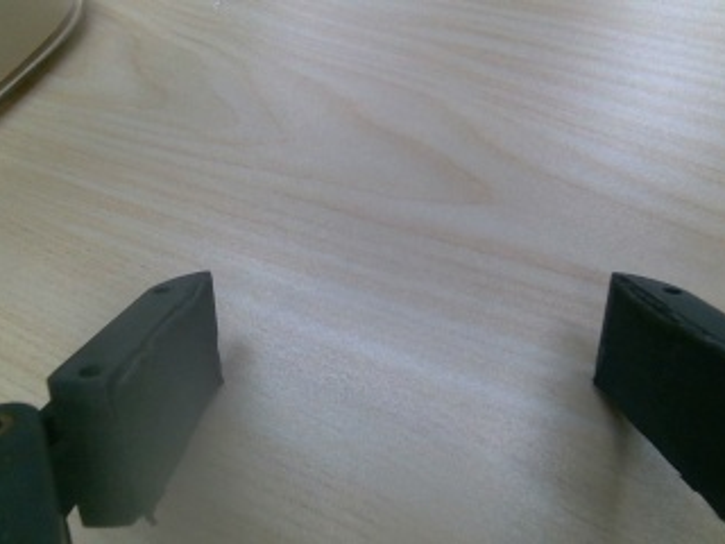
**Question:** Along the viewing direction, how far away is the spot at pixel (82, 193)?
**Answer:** 13.4 centimeters

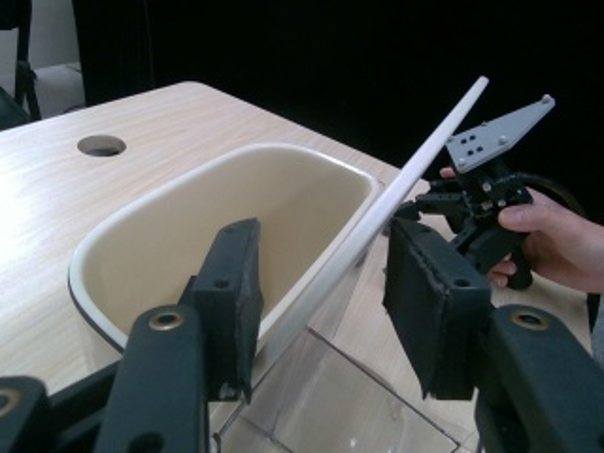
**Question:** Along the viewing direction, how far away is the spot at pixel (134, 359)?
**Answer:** 6.1 centimeters

